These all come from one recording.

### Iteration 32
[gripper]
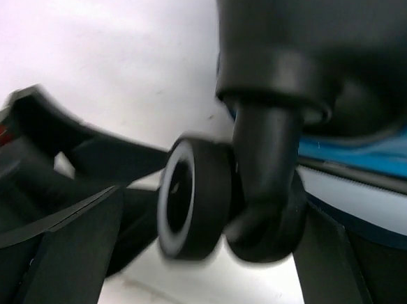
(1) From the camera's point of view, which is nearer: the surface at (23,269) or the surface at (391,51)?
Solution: the surface at (23,269)
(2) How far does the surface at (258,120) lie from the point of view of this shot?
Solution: about 10.3 centimeters

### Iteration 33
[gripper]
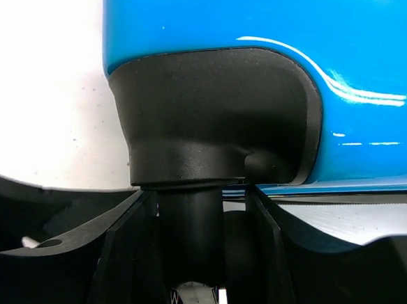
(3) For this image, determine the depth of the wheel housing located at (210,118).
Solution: about 10.2 centimeters
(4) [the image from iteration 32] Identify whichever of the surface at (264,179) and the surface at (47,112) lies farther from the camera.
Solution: the surface at (47,112)
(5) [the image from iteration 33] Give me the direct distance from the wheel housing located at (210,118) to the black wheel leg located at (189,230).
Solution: about 4.3 centimeters
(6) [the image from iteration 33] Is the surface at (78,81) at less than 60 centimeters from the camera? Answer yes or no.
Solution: yes
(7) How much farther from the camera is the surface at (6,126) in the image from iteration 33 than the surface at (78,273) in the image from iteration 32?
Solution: 22.0 centimeters
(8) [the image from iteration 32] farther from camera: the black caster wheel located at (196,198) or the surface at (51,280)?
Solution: the black caster wheel located at (196,198)
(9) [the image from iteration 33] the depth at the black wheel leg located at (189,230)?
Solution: about 10.4 centimeters
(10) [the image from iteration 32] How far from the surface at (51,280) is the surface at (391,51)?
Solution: about 13.4 centimeters
